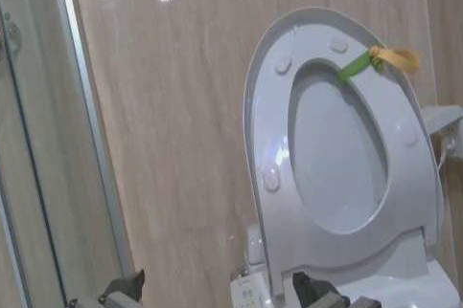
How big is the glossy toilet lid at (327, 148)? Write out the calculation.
Actual span ~ 37.0 cm
Edge pixels: (248, 162), (425, 131)
Apparent span = sqrt((425 - 248)**2 + (162 - 131)**2) = 180 px
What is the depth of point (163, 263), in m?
1.01
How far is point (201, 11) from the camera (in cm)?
98.7
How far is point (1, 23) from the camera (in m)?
0.60
